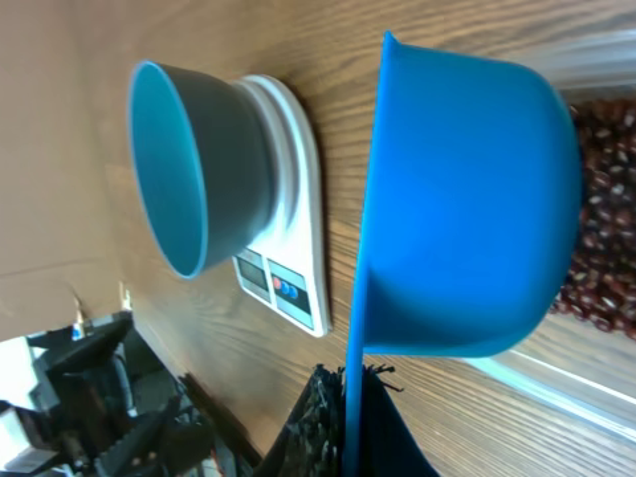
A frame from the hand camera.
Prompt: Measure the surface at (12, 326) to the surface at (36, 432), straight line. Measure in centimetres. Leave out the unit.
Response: 77.4

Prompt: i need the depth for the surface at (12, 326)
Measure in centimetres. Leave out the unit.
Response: 100.4

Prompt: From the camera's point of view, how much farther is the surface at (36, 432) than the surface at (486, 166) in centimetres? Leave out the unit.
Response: 27.0

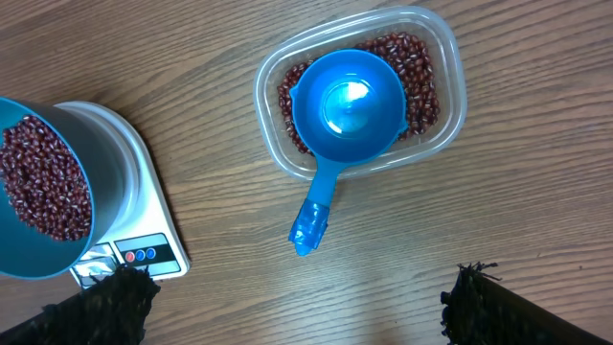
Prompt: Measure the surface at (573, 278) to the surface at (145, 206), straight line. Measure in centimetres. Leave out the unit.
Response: 46.9

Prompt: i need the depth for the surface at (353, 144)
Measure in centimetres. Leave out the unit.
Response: 25.9

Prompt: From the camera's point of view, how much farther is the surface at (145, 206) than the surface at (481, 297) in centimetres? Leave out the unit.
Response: 26.2

